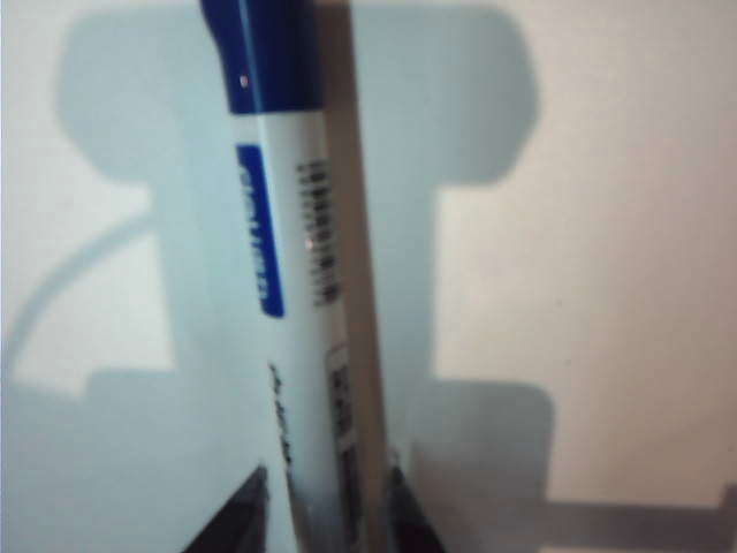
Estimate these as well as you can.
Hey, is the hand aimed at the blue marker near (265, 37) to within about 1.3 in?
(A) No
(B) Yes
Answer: A
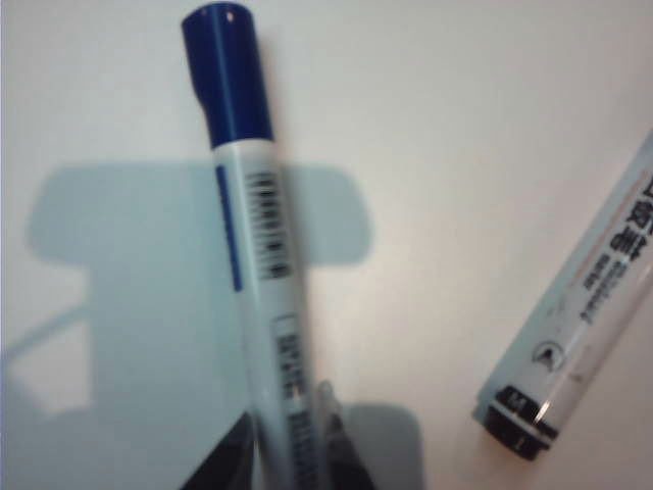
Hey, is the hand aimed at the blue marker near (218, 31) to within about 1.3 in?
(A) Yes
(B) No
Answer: B
